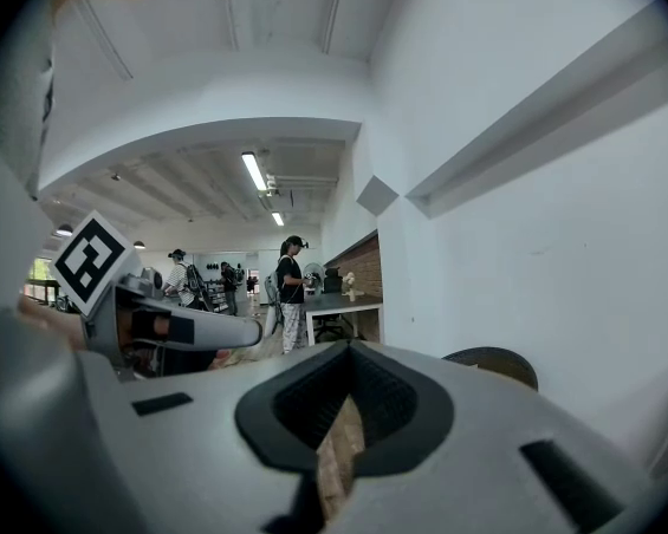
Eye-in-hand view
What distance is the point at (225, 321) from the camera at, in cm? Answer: 14 cm
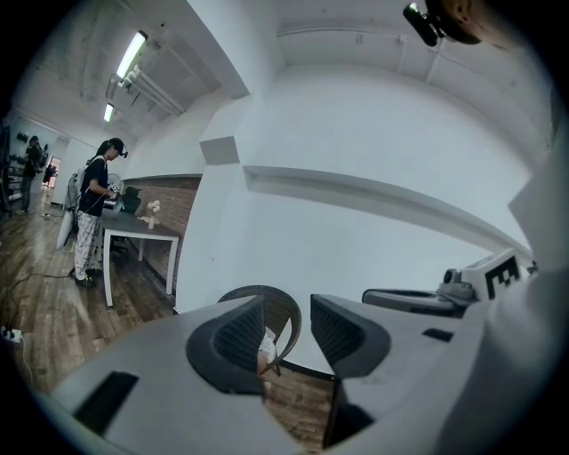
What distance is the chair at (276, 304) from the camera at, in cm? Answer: 81 cm
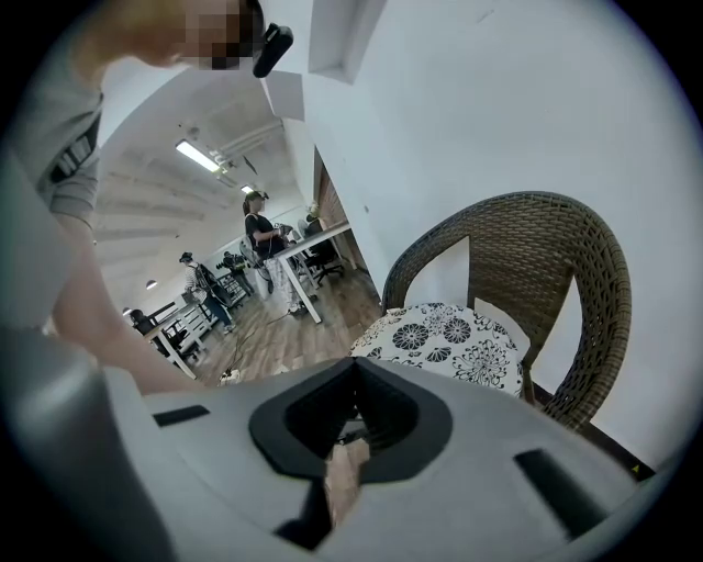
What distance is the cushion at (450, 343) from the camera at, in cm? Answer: 36 cm
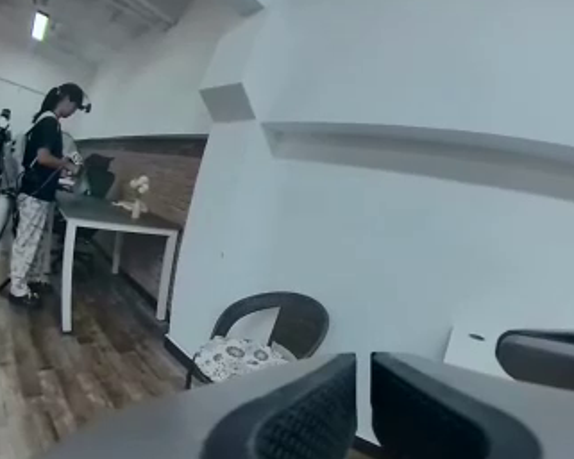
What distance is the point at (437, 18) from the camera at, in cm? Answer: 85 cm
